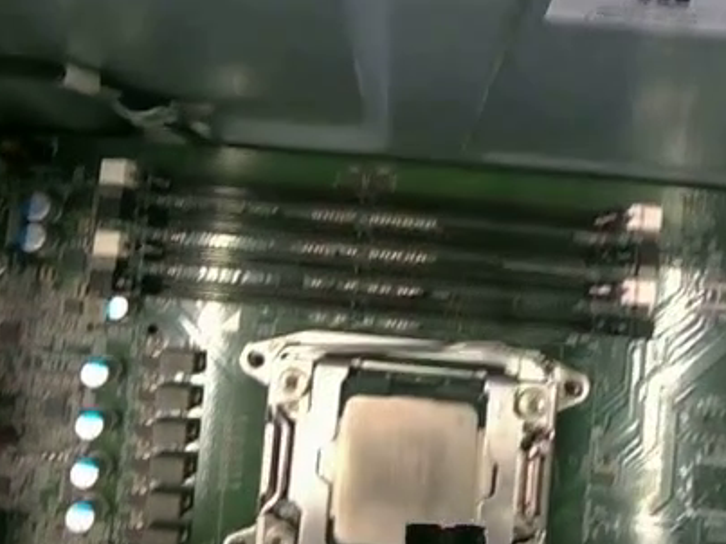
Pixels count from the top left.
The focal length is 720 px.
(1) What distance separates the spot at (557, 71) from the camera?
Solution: Maybe 13.6 cm.
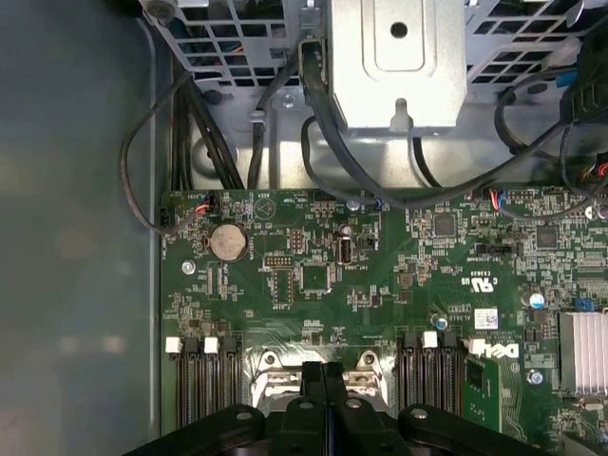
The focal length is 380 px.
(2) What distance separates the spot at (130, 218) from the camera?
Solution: Maybe 18.7 cm.
